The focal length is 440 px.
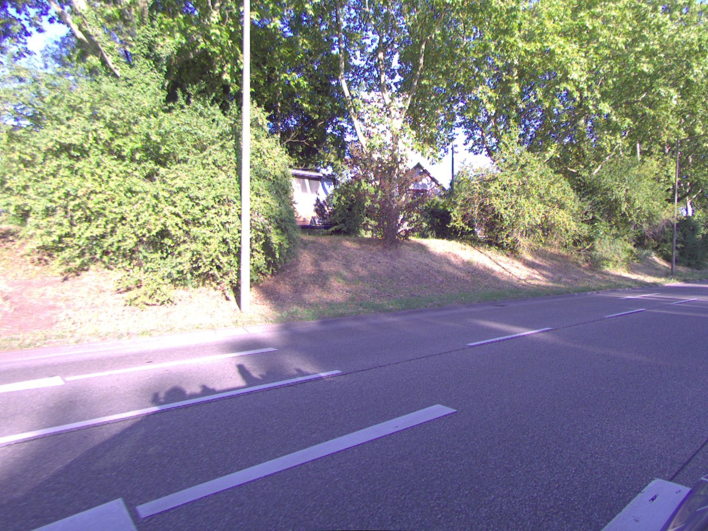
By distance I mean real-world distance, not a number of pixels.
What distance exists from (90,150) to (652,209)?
3109 cm

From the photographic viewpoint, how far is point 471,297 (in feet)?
47.9

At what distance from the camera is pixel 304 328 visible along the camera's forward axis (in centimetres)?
942

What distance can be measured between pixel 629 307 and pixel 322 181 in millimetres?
15825

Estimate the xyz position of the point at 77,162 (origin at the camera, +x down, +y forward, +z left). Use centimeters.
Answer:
(-232, 1035, 644)

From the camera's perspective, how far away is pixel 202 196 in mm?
10776

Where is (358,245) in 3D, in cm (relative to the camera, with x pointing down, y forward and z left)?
(-84, 1898, -19)

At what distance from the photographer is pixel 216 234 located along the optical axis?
10351mm

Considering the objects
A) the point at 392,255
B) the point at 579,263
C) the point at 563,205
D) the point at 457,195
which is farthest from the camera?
the point at 579,263

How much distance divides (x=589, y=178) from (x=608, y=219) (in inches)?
138

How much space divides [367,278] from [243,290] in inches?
241

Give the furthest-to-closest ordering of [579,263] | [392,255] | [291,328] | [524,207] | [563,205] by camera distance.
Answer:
[579,263] > [563,205] > [524,207] > [392,255] > [291,328]

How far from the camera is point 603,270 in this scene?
27.8 meters

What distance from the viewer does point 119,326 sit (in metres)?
8.44

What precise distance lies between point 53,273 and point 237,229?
4.53 meters

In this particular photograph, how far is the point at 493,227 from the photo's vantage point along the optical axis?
2706 centimetres

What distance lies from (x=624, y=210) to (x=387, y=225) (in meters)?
21.4

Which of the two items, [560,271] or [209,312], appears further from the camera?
[560,271]

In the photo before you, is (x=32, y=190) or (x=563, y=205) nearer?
(x=32, y=190)

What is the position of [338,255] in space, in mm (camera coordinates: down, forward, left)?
(-386, 17362, 593)

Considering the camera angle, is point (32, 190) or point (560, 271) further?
point (560, 271)

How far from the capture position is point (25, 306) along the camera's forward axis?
9.47 metres

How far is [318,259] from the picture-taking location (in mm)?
16299
